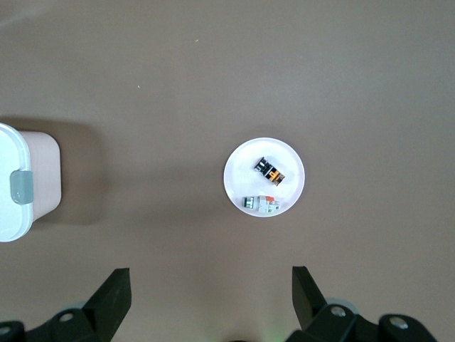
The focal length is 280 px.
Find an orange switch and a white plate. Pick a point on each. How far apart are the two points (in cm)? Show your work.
Orange switch: at (270, 171), depth: about 61.4 cm
White plate: at (242, 160), depth: about 64.5 cm
Gap across the image: about 6.7 cm
Depth gap = 64.5 - 61.4 = 3.1 cm
Straight-line distance = sqrt(gap across the image^2 + depth gap^2) = sqrt(6.7^2 + 3.1^2) = 7.4 cm
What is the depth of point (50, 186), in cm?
62.7
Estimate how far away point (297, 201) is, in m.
0.660
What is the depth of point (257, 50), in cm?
60.8
